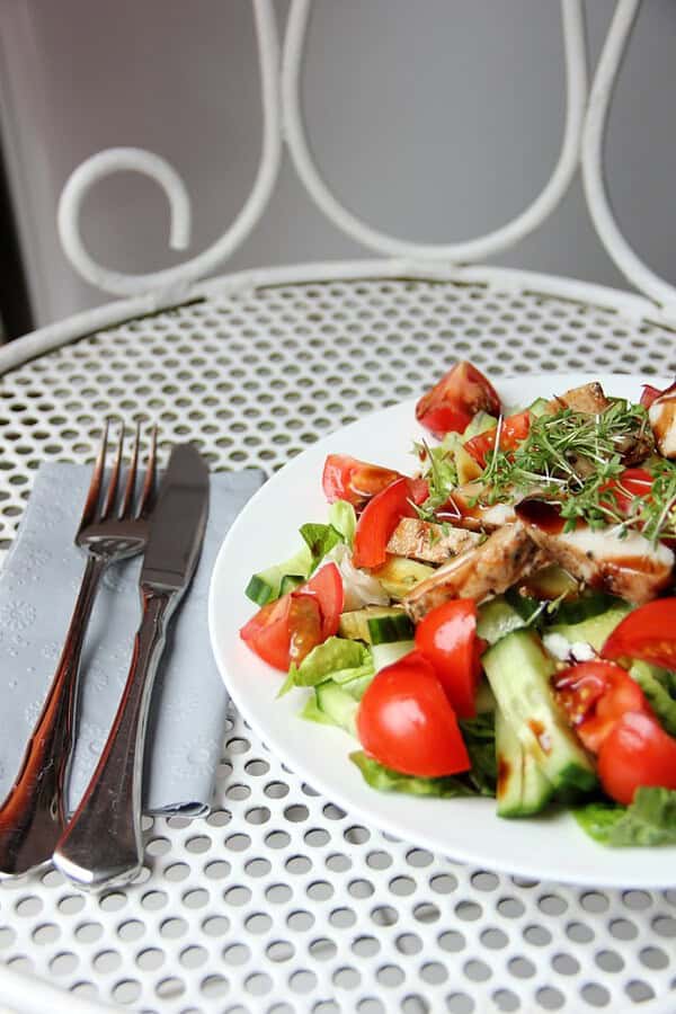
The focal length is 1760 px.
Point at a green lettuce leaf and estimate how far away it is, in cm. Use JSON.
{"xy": [408, 781], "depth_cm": 58.9}
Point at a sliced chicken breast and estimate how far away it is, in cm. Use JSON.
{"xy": [478, 571], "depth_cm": 62.0}
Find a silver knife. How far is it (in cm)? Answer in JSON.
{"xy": [121, 758], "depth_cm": 64.3}
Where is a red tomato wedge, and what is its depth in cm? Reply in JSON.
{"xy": [411, 721], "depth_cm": 58.2}
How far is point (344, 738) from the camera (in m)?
0.61
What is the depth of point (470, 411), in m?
0.76
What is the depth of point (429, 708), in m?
0.59
